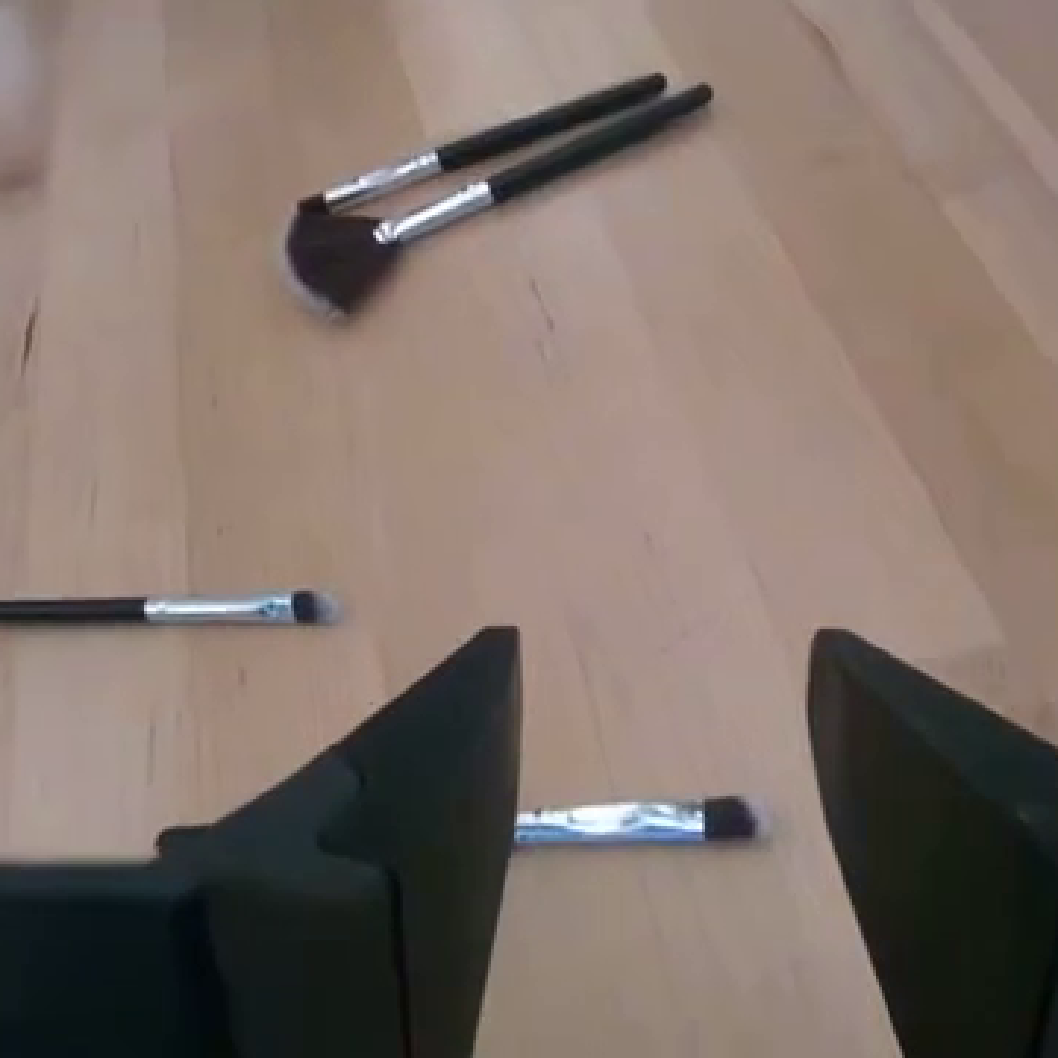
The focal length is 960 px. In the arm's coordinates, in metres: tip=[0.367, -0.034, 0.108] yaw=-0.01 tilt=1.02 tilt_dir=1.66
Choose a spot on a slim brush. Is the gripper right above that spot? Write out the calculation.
Slim brush: pixel (718, 821)
Where the gripper would land: (721, 933)
Gap right in the image ≈ 0.002 m
Gap up in the image ≈ 0.021 m
Image right, in the arm's axes = (cos(yaw), sin(yaw)) = (cos(-0.01), sin(-0.01)) = (1.000, -0.010)
Image up, in the arm's axes = (-sin(yaw), cos(yaw)) = (0.010, 1.000)
Move = gap right · image right + gap up · image up = 0.002 · (1.000, -0.010) + 0.021 · (0.010, 1.000) = (0.002, 0.021) m
New position = tip + move = (0.367, -0.034) + (0.002, 0.021) = (0.369, -0.013) m
Distance to move = √(0.002² + 0.021²) = 0.021 m
Lined up (within 0.02 m)? 0.021 ≥ 0.02, so no
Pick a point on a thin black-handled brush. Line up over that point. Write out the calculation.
Thin black-handled brush: pixel (339, 248)
Where the gripper would land: (721, 933)
Gap right in the image ≈ -0.102 m
Gap up in the image ≈ 0.202 m
Image right, in the arm's axes = (cos(yaw), sin(yaw)) = (cos(-0.01), sin(-0.01)) = (1.000, -0.010)
Image up, in the arm's axes = (-sin(yaw), cos(yaw)) = (0.010, 1.000)
Move = gap right · image right + gap up · image up = -0.102 · (1.000, -0.010) + 0.202 · (0.010, 1.000) = (-0.100, 0.203) m
New position = tip + move = (0.367, -0.034) + (-0.100, 0.203) = (0.267, 0.169) m
Distance to move = √((-0.100)² + 0.203²) = 0.226 m
Lined up before moving (within 0.02 m)? 0.226 ≥ 0.02, so no
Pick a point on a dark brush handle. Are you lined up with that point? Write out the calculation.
Dark brush handle: pixel (653, 119)
Where the gripper would land: (721, 933)
Gap right in the image ≈ 0.000 m
Gap up in the image ≈ 0.252 m
Image right, in the arm's axes = (cos(yaw), sin(yaw)) = (cos(-0.01), sin(-0.01)) = (1.000, -0.010)
Image up, in the arm's axes = (-sin(yaw), cos(yaw)) = (0.010, 1.000)
Move = gap right · image right + gap up · image up = 0.000 · (1.000, -0.010) + 0.252 · (0.010, 1.000) = (0.003, 0.252) m
New position = tip + move = (0.367, -0.034) + (0.003, 0.252) = (0.370, 0.218) m
Distance to move = √(0.003² + 0.252²) = 0.252 m
Lined up (within 0.02 m)? 0.252 ≥ 0.02, so no
